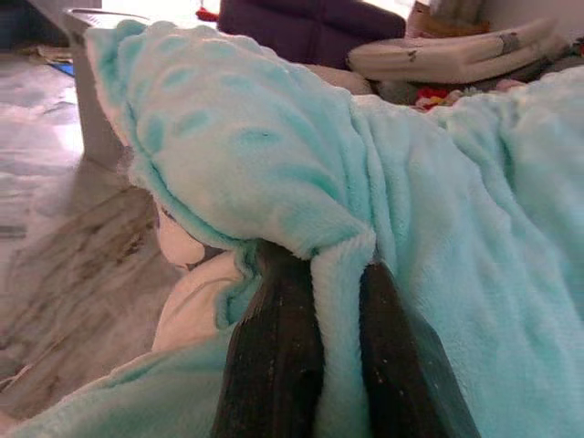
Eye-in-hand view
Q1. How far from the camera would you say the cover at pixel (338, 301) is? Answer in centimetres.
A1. 6.5

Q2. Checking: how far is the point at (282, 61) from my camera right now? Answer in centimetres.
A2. 13.4

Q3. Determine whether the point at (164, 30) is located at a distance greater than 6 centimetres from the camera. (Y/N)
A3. Y

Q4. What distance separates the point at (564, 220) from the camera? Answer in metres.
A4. 0.128

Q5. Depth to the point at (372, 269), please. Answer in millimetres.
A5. 72

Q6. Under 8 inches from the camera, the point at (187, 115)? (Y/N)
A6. Y

